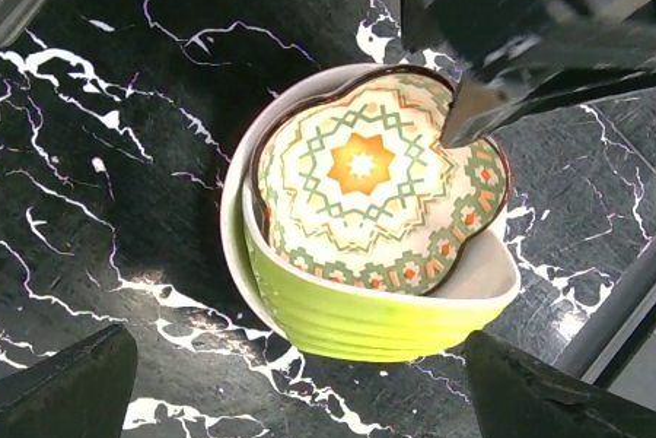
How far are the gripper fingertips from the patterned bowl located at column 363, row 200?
around 11.5 centimetres
